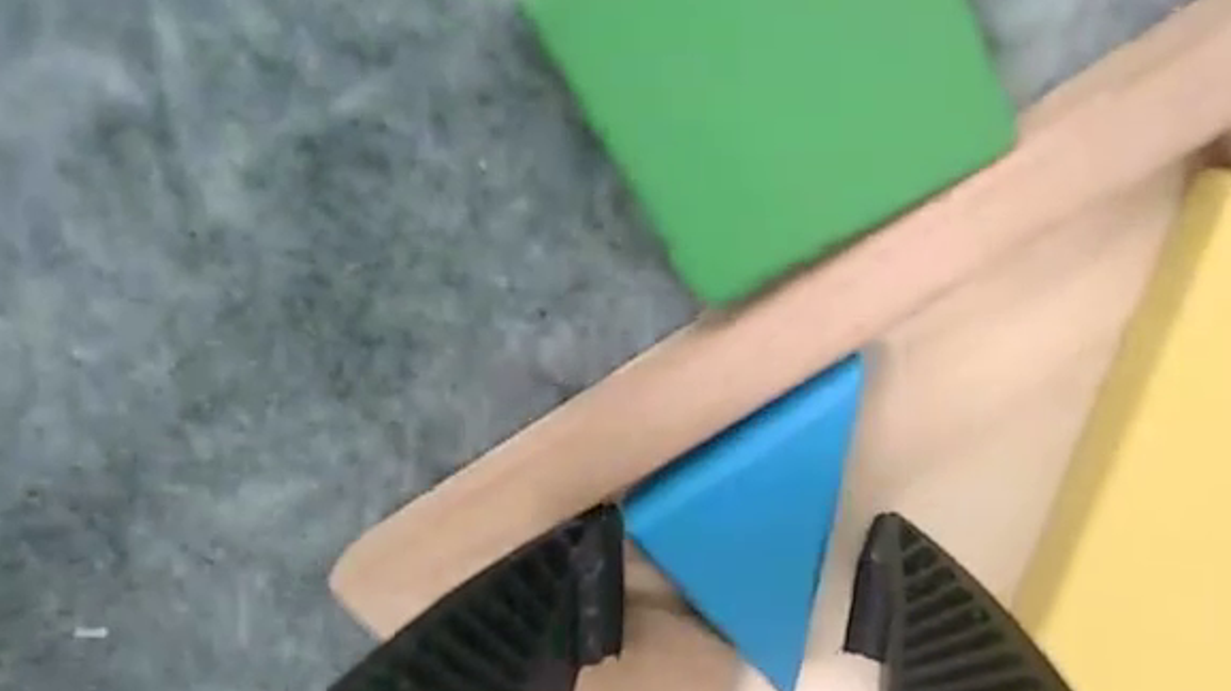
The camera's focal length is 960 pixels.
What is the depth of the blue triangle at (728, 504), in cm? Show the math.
Real size: about 2.4 cm
Opposite edges: (643, 484), (832, 529)
Size in pixels = sqrt((832 - 643)^2 + (529 - 484)^2) = 194 px
Depth = focal length * real size / size in pixels = 960 * 2.4 / 194 = 11.9 cm
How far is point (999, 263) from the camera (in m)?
0.109
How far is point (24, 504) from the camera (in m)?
0.124
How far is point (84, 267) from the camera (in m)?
0.111
